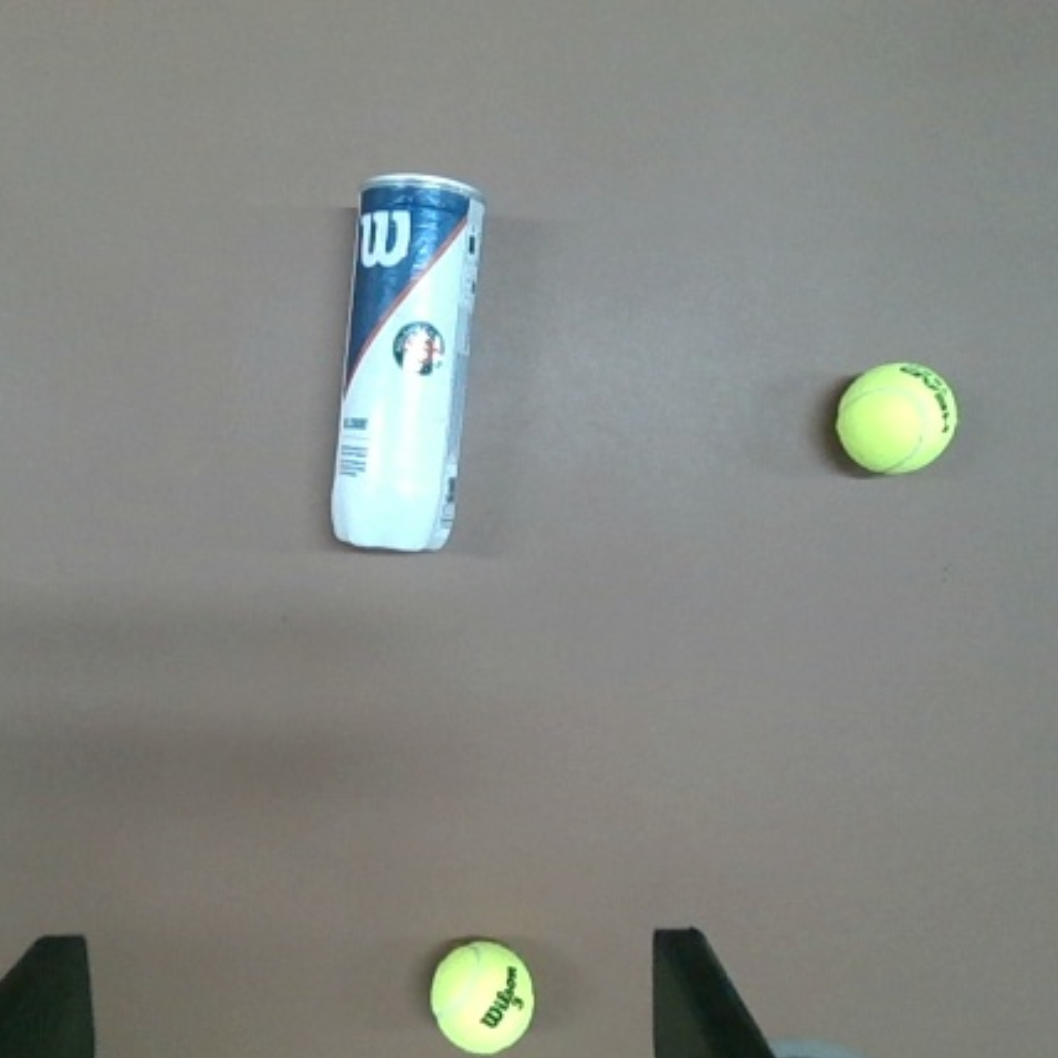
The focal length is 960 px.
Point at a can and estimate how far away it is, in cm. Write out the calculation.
Position in the image: (421, 223)
Edge pixels: (389, 547), (424, 176)
Apparent size = sqrt((424 - 389)^2 + (547 - 176)^2) = 373 px
Actual size ≈ 20.7 cm
Depth = focal length * actual size / apparent size = 960 * 20.7 / 373 = 53.3 cm
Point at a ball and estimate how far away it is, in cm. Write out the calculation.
Position in the image: (901, 406)
Edge pixels: (897, 364), (897, 473)
Apparent size = 473 - 364 = 109 px
Actual size ≈ 6.5 cm
Depth = focal length * actual size / apparent size = 960 * 6.5 / 109 = 57.2 cm
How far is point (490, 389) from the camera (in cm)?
61.5
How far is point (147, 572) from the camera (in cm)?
62.9
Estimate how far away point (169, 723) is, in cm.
64.2
